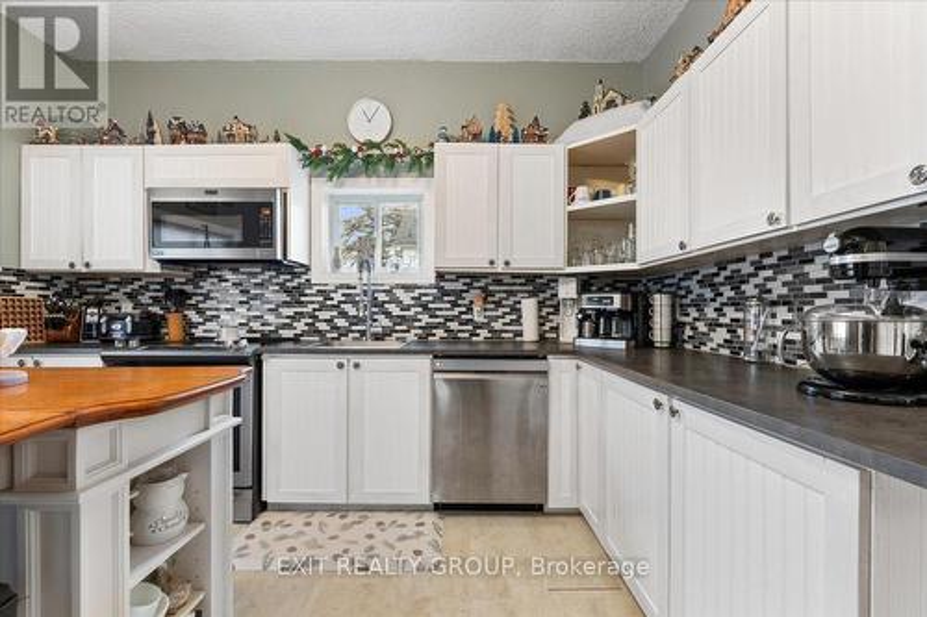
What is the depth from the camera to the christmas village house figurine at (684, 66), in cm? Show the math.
Opposite edges: (698, 45), (670, 81)
True span across the line of sight ~ 20.0 cm
Span in the image = sqrt((698 - 670)**2 + (81 - 45)**2) = 46 px
Focal length ~ 490 px
Distance from the camera = focal length * true span / span in the image = 490 * 20.0 / 46 = 213.0 cm
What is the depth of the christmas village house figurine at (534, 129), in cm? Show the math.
Opposite edges: (520, 131), (548, 131)
True span across the line of sight ~ 17.2 cm
Span in the image = 548 - 520 = 28 px
Distance from the camera = focal length * true span / span in the image = 490 * 17.2 / 28 = 301.0 cm
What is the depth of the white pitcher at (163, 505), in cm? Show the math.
Opposite edges: (160, 479), (160, 544)
True span across the line of sight ~ 17.5 cm
Span in the image = 544 - 479 = 65 px
Distance from the camera = focal length * true span / span in the image = 490 * 17.5 / 65 = 131.9 cm
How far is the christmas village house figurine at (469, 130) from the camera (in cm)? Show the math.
Opposite edges: (472, 115), (472, 142)
True span across the line of sight ~ 16.4 cm
Span in the image = 142 - 115 = 27 px
Distance from the camera = focal length * true span / span in the image = 490 * 16.4 / 27 = 297.6 cm
